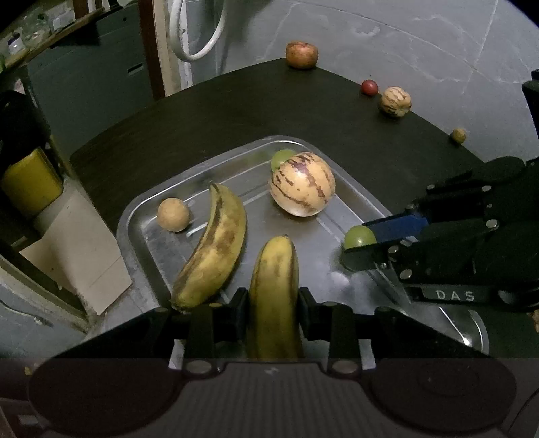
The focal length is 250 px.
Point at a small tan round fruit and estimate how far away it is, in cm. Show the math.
Location: (173, 215)
Edges: (168, 231), (179, 199)
Size in the image = √((179 - 168)² + (231 - 199)²) = 34 px
True size ≈ 2.6 cm
Distance = focal length × true size / size in the image = 250 × 2.6 / 34 = 19.1 cm
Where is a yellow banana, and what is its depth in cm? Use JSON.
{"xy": [275, 270], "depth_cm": 14.6}
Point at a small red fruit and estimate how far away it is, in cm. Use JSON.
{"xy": [370, 87], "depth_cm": 36.8}
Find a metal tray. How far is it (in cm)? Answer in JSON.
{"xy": [141, 216], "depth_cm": 19.7}
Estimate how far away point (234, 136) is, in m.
0.28
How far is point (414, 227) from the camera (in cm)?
16.2
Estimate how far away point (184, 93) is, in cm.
33.5
